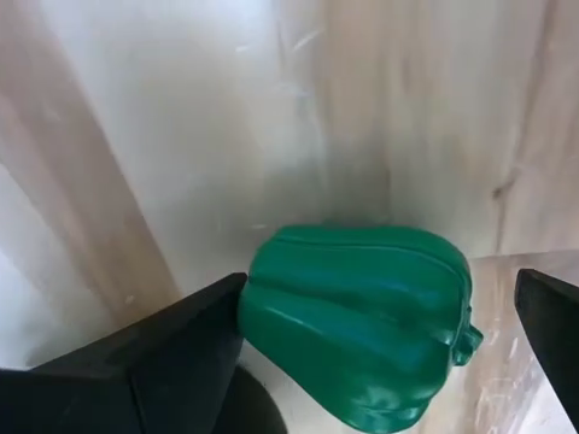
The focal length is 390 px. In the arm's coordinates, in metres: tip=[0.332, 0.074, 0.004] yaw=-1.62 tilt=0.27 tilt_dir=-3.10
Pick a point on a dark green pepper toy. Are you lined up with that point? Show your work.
Dark green pepper toy: pixel (356, 299)
Spot straight below the gripper: (381, 289)
Gap right in the picture ≈ -0.008 m
Gap up in the picture ≈ 0.013 m, ignoring height (the point only appears below the landing spot because of the viewpoint)
Picture right, in the arm's axes = (cos(yaw), sin(yaw)) = (cos(-1.62), sin(-1.62)) = (-0.049, -0.999)
Picture up, in the arm's axes = (-sin(yaw), cos(yaw)) = (0.999, -0.049)
Move = gap right * picture right + gap up * picture up = -0.008 * (-0.049, -0.999) + 0.013 * (0.999, -0.049) = (0.013, 0.007) m
New position = tip + move = (0.332, 0.074) + (0.013, 0.007) = (0.345, 0.081) m
Length of the move = sqrt(0.013^2 + 0.007^2) = 0.015 m
Lined up (within 0.02 m)? 0.015 < 0.02, so yes
